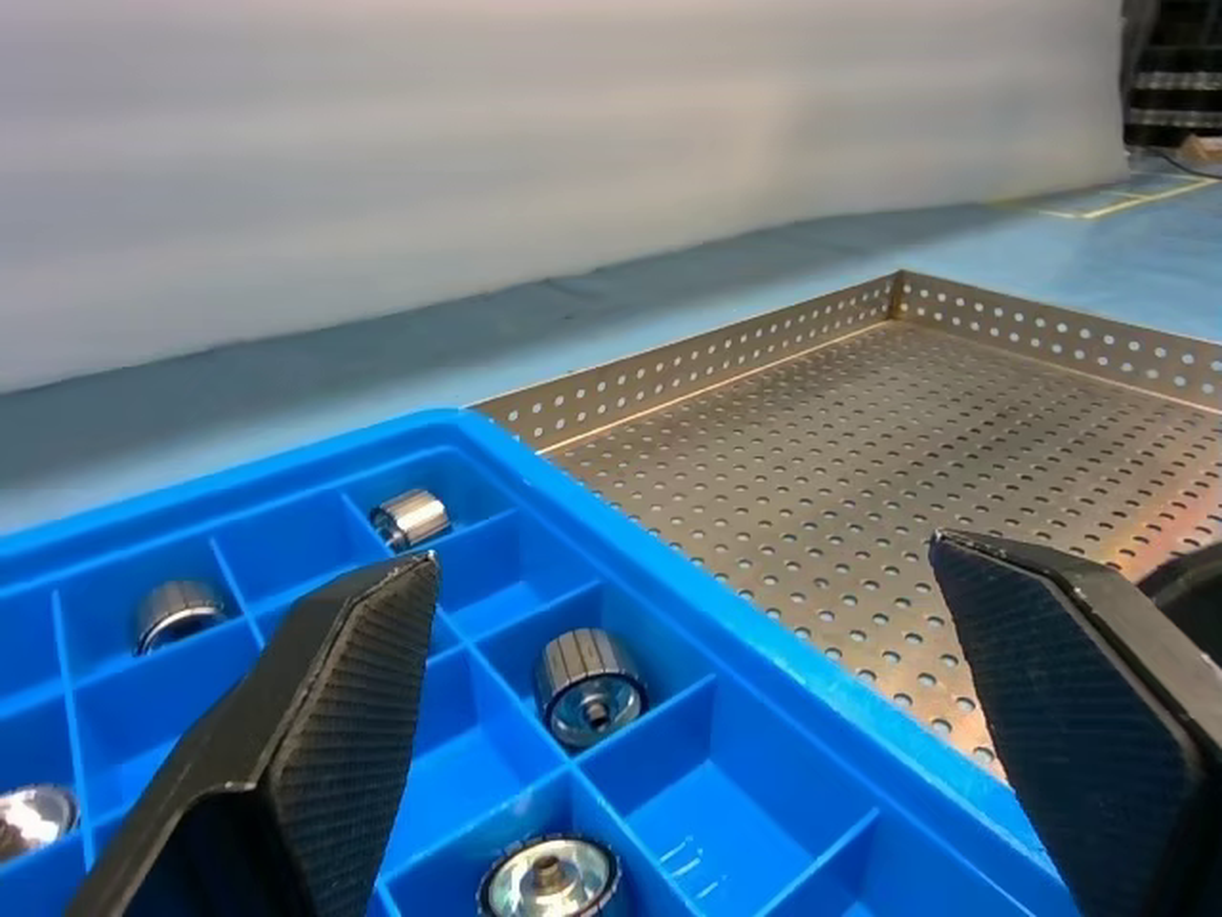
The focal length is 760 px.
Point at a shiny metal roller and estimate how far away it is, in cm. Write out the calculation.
Pixel: (409, 516)
Endpoints: (379, 534), (442, 502)
Apparent size = √((442 - 379)² + (534 - 502)²) = 71 px
Real size ≈ 2.8 cm
Depth = focal length × real size / apparent size = 760 × 2.8 / 71 = 30.0 cm
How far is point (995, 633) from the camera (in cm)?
9.0
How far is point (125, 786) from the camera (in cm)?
22.1
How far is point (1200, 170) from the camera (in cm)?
114.2
